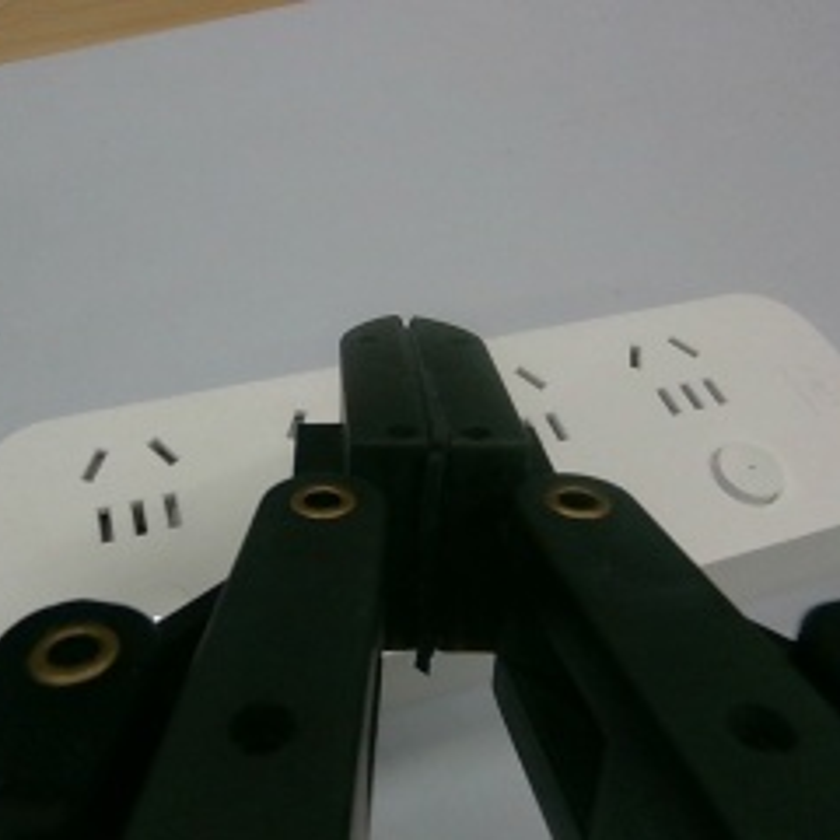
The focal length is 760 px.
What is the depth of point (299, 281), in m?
0.241
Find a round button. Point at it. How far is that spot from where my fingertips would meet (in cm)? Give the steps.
Where the fingertips would meet: at (421, 433), depth ≈ 11.2 cm
Round button: at (747, 470), depth ≈ 16.6 cm
Forward = object depth - fingertip depth = 16.6 - 11.2 = 5.4 cm
Right of the fingertips ≈ 7.7 cm
Down from the fingertips ≈ 0.9 cm
Total distance = sqrt(forward^2 + right^2 + down^2) = sqrt(5.4^2 + 7.7^2 + 0.9^2) = 9.4 cm
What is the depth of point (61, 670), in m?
0.060
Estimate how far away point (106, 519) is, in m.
0.148
